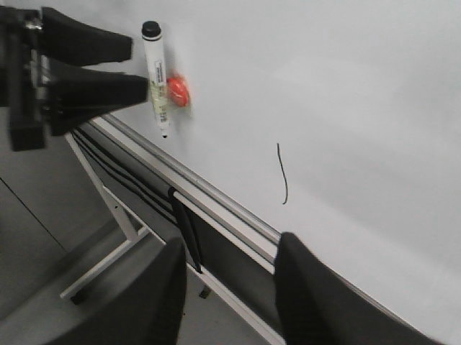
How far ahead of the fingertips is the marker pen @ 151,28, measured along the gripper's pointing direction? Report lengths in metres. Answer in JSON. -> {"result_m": 0.190}
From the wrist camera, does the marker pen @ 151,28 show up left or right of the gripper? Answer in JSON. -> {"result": "left"}
